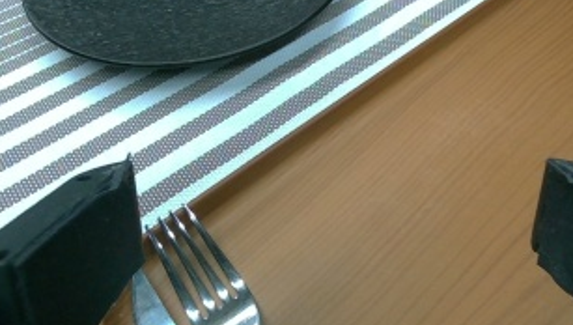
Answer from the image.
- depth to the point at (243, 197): 18.4 centimetres.
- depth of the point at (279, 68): 23.1 centimetres.
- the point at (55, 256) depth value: 6.6 centimetres.
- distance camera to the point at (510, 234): 16.8 centimetres.
